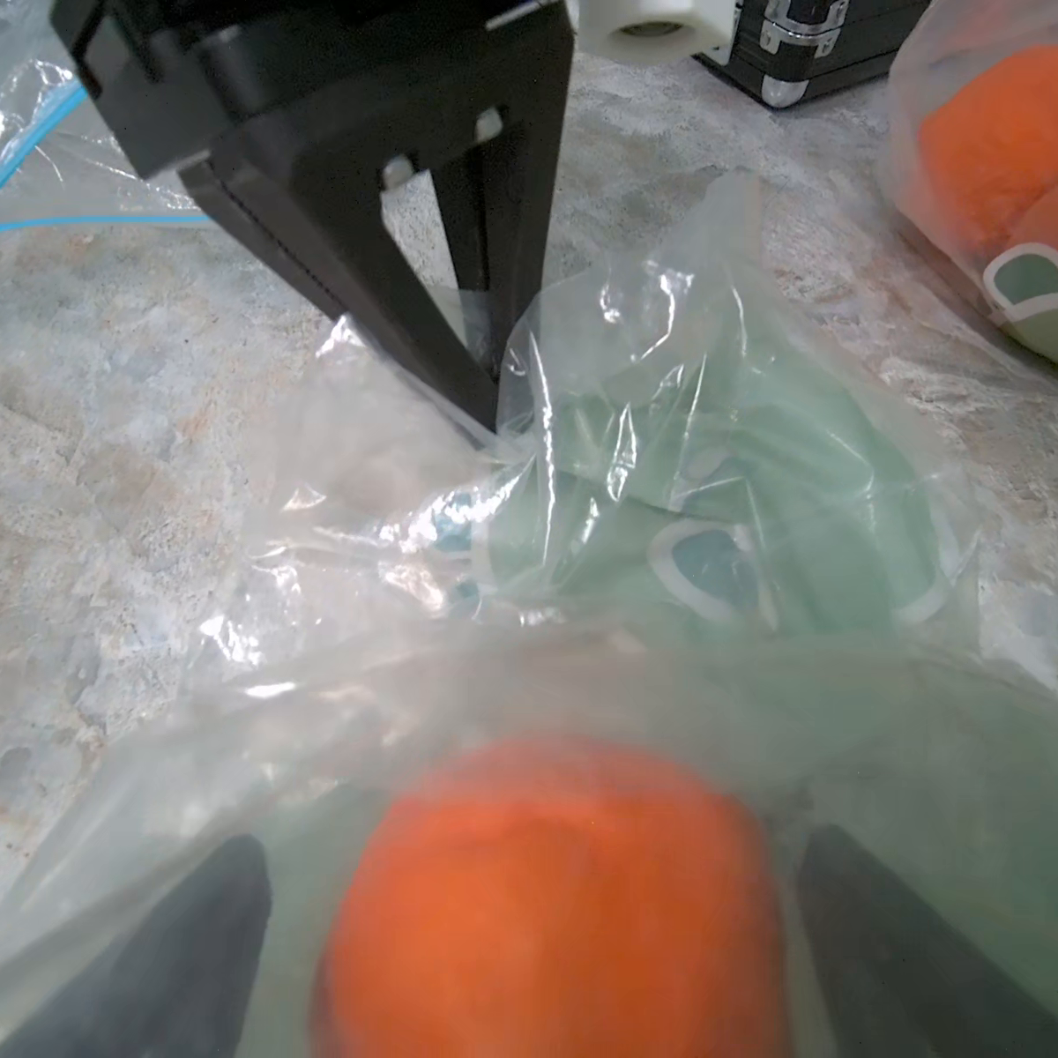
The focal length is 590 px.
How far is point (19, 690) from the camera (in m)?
0.156
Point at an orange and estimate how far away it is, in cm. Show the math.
Position in the image: (1036, 115)
Endpoints: (968, 83), (1057, 183)
Apparent size = √((1057 - 968)² + (183 - 83)²) = 134 px
Physical size ≈ 5.0 cm
Distance from the camera = focal length · physical size / apparent size = 590 · 5.0 / 134 = 22.0 cm
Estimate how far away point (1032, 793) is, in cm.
15.1
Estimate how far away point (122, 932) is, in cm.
13.0
